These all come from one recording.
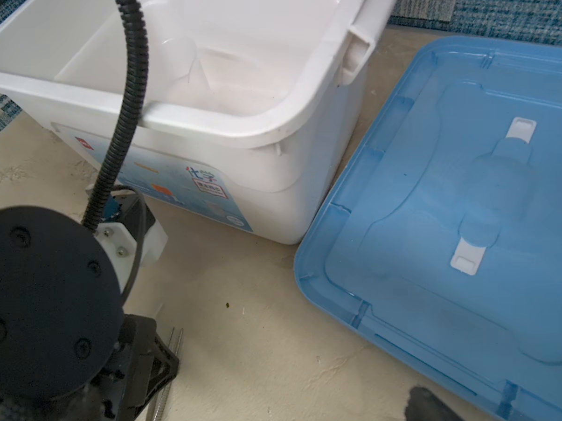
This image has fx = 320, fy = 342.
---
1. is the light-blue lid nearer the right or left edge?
right
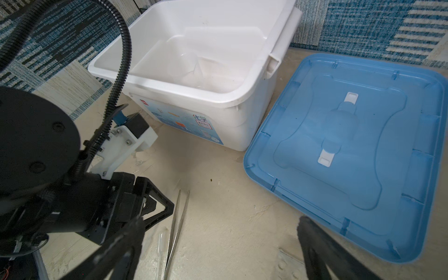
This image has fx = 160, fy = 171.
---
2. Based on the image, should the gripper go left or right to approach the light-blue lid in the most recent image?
right
